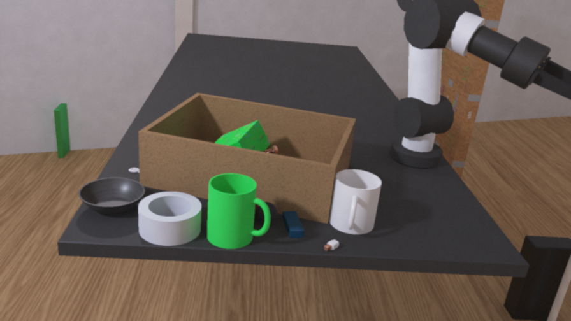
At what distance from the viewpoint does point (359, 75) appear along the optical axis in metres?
2.136

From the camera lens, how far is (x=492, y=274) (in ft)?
3.216

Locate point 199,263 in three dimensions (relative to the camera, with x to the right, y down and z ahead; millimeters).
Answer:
(-379, 458, 2375)

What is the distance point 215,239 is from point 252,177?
6.45 inches

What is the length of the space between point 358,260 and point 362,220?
8.4 centimetres

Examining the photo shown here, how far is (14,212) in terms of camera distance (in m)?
2.628

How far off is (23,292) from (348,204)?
1.648 meters

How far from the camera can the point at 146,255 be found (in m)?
0.929

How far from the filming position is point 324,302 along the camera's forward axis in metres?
2.207

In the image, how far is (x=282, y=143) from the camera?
1.322 meters

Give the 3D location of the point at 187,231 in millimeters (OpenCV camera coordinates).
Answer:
(-170, 123, 932)

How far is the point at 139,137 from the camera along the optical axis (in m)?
1.076

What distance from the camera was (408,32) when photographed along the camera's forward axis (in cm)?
106.3

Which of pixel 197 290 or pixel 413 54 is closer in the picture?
pixel 413 54

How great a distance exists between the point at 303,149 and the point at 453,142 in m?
1.679

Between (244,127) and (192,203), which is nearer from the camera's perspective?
(192,203)

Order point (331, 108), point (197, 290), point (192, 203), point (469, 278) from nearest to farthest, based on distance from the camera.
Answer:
1. point (192, 203)
2. point (331, 108)
3. point (197, 290)
4. point (469, 278)

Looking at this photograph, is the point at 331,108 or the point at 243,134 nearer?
the point at 243,134

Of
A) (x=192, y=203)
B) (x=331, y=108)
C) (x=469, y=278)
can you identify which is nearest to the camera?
(x=192, y=203)

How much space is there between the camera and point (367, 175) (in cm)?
105.2

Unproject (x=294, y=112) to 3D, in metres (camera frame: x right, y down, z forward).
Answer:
(0.022, -0.115, 1.284)

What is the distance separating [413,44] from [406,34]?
29 mm

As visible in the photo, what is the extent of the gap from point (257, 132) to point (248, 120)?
0.127 m
